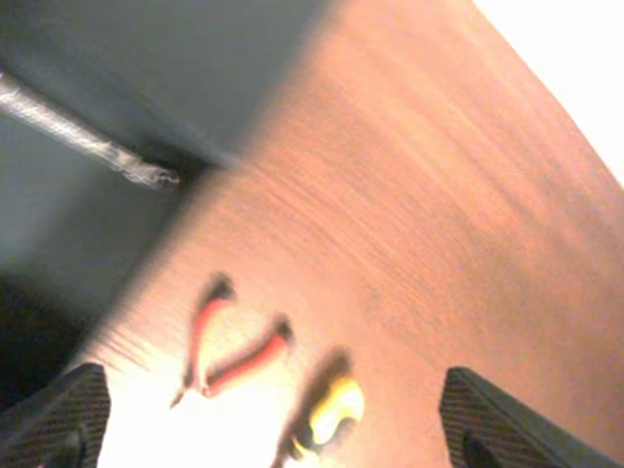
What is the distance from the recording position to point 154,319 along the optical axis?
0.290m

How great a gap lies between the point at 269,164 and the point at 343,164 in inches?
2.44

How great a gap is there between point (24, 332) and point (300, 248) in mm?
199

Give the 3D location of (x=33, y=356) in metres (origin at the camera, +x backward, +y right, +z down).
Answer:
(-0.259, -0.182, 0.081)

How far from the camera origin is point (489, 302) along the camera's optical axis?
41.5 centimetres

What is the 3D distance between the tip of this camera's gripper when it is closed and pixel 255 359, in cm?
24.0

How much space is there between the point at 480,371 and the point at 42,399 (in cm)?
42.0

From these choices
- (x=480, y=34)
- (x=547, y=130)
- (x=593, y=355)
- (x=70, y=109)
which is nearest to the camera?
(x=70, y=109)

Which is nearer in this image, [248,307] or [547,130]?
[248,307]

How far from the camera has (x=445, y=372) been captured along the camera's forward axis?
1.319 ft

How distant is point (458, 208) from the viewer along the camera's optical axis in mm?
389

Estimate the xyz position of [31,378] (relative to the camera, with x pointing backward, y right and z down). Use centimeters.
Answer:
(-26.0, -18.4, 9.5)

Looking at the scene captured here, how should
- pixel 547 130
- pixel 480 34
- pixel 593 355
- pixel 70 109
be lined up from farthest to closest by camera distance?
pixel 593 355, pixel 547 130, pixel 480 34, pixel 70 109

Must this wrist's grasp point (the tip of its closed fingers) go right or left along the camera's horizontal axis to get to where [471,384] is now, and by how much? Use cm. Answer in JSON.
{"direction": "right", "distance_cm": 4.0}

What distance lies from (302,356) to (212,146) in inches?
7.73

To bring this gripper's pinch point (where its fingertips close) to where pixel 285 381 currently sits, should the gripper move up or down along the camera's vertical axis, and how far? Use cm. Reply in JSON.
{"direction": "down", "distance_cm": 8.3}

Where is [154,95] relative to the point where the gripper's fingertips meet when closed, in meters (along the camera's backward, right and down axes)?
(-0.104, -0.068, -0.102)

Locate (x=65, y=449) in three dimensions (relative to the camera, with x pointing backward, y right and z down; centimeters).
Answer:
(-7.5, -4.6, 4.0)

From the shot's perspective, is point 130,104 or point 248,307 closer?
point 130,104

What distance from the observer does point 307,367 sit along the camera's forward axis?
1.124ft

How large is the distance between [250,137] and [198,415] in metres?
0.212

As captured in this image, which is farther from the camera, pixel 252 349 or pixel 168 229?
pixel 252 349

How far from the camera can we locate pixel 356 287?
354 mm

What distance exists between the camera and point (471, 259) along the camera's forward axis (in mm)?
400

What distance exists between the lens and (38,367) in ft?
0.857

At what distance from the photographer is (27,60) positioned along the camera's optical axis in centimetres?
24.0

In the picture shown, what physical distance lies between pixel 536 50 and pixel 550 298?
0.239m
